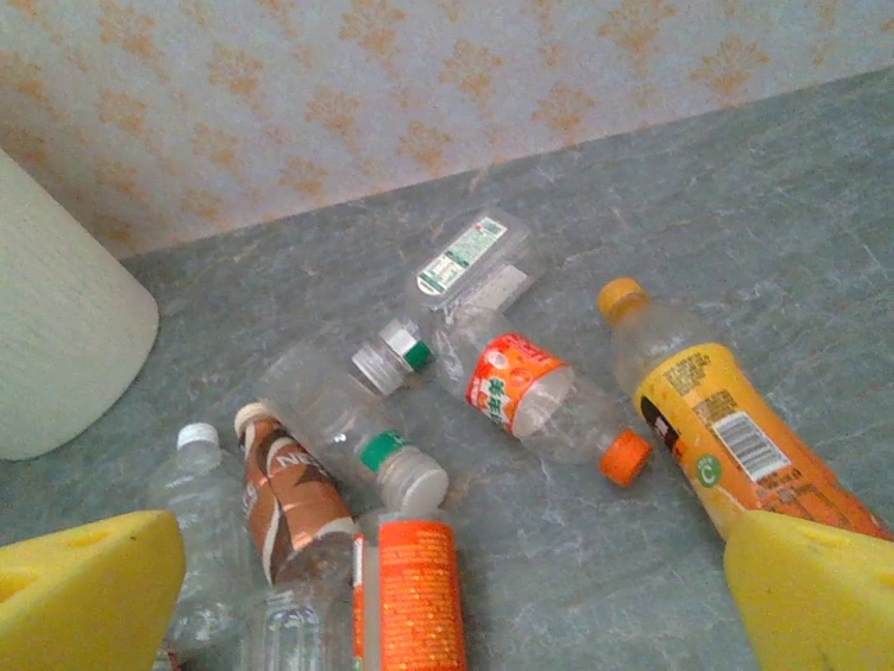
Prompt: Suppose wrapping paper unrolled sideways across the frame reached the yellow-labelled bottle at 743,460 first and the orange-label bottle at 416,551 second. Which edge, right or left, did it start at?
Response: Right.

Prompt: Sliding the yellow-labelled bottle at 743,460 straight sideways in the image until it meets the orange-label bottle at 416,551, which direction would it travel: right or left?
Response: Left.

